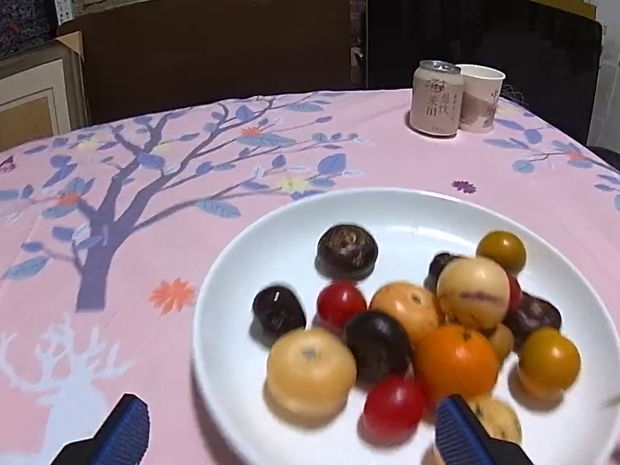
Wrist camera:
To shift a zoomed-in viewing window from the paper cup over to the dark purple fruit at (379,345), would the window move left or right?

left

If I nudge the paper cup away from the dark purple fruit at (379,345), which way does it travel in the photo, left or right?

right

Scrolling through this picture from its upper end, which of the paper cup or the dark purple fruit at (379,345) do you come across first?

the paper cup

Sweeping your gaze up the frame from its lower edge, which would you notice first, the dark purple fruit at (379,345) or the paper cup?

the dark purple fruit

